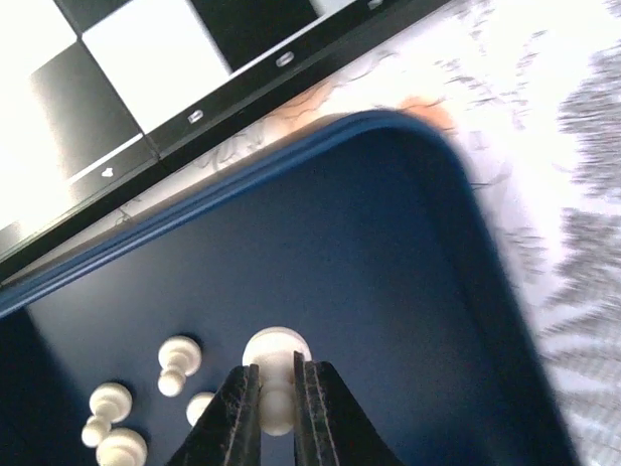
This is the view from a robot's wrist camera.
Query: I want to know how far point (x=471, y=90) is from the camera. Roughly is fine.
Result: 15cm
Query: how far is it point (x=121, y=111) to point (x=471, y=90)
Roughly is fine.
Result: 12cm
Query: How far from the camera would you say point (x=121, y=111) is? Roughly is fine.
Result: 13cm
Query: Give the 3D distance separating point (x=569, y=256) and point (x=285, y=235). Roughly is fine.
Result: 11cm
Query: camera to point (x=17, y=220) distance pls
Roughly is fine.
Result: 13cm
Query: Tell me how far into the scene point (x=285, y=279) sits, measured from the camera. Roughly is fine.
Result: 16cm
Query: Find the distance between point (x=569, y=256) and the camera. Roughly is fine.
Result: 17cm
Query: Is the camera more than 30cm away from point (x=200, y=223)? Answer yes or no.
Result: no
